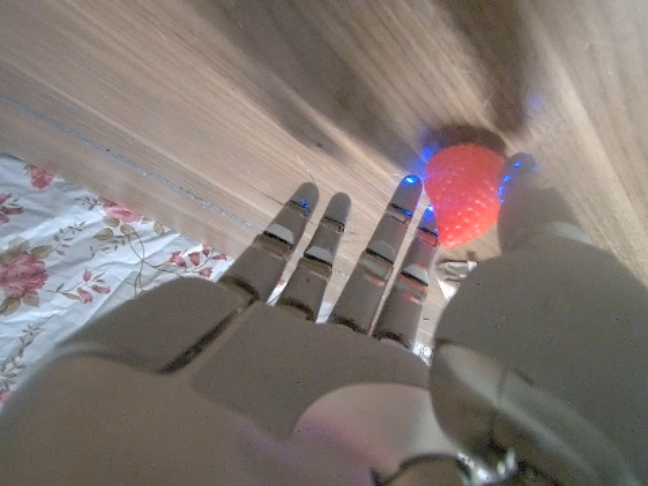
what is distance of pixel <577, 104> to the camera
Give it in cm. Just the number.
Answer:
10.2
Which one is less deep in the scene, the ball near <463, 197> or pixel <112, 74>?
Answer:
ball near <463, 197>
Going by depth from the camera, is pixel <343, 43> the nearer one relative to pixel <131, 56>? Yes or no?
Answer:
yes
